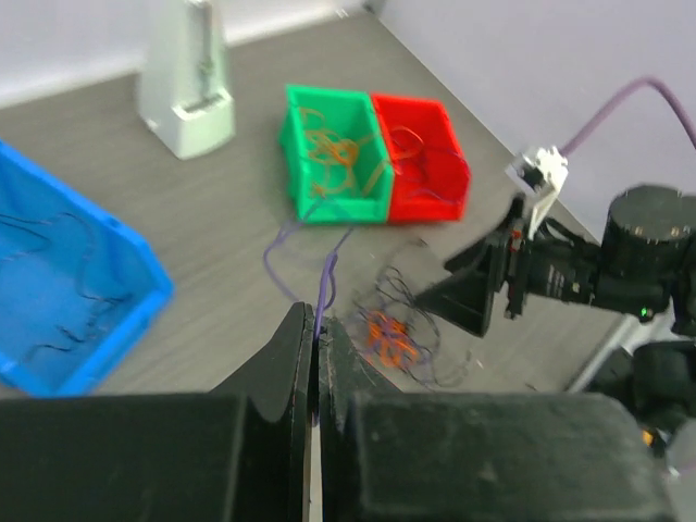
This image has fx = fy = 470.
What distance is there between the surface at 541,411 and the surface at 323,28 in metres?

0.904

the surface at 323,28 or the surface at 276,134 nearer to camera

surface at 276,134

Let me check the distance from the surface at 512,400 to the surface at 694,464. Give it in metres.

0.788

